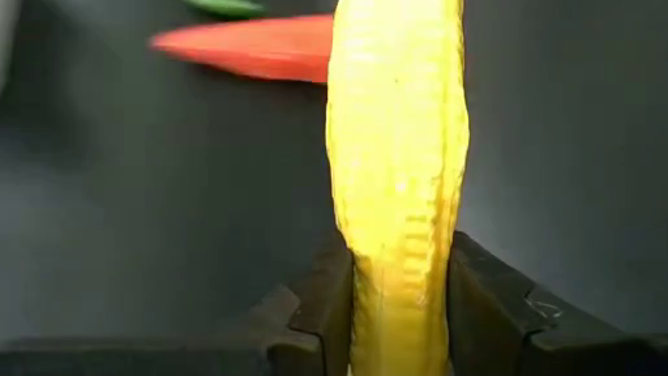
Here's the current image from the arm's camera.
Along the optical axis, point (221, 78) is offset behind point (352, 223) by 146 mm.
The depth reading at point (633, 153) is 185 mm.
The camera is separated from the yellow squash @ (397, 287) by 81 mm.
